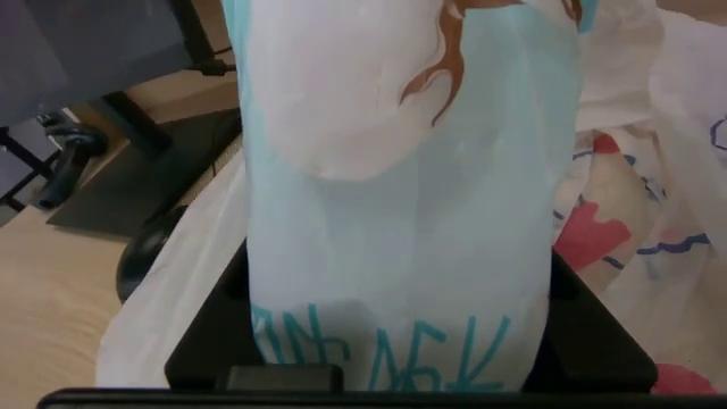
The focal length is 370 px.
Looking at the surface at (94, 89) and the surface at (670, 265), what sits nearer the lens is the surface at (670, 265).
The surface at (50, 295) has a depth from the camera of 0.356 m.
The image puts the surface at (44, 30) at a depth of 0.284 m.
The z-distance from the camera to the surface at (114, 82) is 0.281 m.
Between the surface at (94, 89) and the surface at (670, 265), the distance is 0.386 m.
